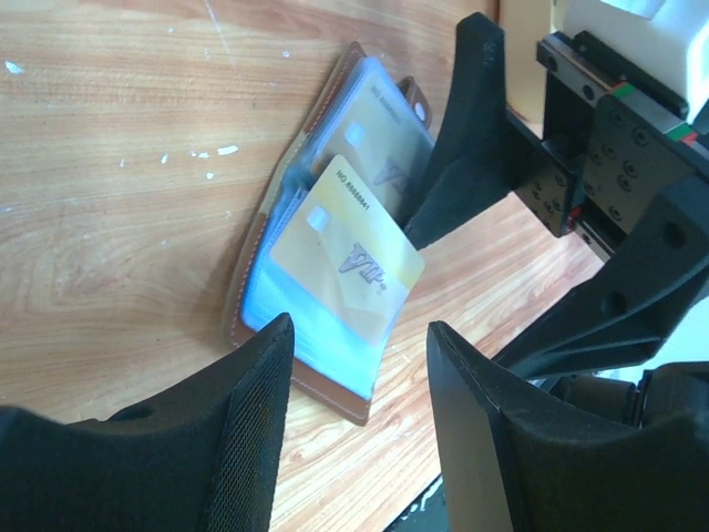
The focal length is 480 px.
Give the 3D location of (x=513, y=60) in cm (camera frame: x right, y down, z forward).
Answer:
(11.4, -14.8, 34.1)

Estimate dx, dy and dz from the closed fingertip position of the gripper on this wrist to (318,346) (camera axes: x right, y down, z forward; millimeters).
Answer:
(-18, 14, 53)

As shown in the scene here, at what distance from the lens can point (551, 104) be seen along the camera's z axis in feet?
0.648

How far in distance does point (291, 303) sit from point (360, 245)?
0.149ft

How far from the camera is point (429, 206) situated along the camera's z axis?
0.759 feet

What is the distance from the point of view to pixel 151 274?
165mm

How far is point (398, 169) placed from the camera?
0.794 ft

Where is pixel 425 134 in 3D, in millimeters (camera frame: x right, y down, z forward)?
(38, -70, 256)

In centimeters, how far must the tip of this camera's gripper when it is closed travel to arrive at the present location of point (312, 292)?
5.4

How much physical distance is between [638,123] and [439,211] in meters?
0.105

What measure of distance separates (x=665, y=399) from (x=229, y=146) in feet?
1.285

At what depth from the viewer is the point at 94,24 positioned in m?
0.150

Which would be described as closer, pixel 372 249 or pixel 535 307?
pixel 372 249

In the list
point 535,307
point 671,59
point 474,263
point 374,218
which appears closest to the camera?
point 671,59

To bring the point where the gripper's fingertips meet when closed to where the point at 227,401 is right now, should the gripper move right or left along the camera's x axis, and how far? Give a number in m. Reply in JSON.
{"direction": "left", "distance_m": 0.025}

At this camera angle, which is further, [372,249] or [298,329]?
[372,249]

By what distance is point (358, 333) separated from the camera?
0.717ft

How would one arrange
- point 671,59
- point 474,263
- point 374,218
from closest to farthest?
point 671,59, point 374,218, point 474,263

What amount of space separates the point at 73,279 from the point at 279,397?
0.077 meters

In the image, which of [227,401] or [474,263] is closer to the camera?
[227,401]

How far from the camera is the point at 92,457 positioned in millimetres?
45

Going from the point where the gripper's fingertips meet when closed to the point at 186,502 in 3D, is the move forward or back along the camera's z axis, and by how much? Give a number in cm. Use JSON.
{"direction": "back", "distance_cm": 8.9}

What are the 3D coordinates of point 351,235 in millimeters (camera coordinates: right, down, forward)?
(-1, -14, 214)

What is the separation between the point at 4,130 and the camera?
13.4cm

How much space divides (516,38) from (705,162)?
0.245 meters

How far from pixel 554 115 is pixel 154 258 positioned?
0.168 metres

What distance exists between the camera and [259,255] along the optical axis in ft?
0.605
